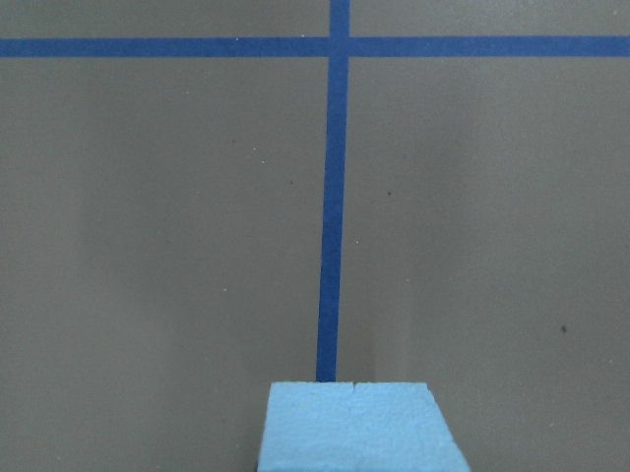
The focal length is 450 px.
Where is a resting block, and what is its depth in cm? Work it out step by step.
Location: (333, 427)
Endpoints: (265, 427), (447, 427)
Span in pixels = 447 - 265 = 182 px
True span ~ 5.6 cm
Depth = focal length * true span / span in pixels = 450 * 5.6 / 182 = 13.8 cm
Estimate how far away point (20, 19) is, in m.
0.241
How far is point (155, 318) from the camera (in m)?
0.235
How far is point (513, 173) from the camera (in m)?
0.220
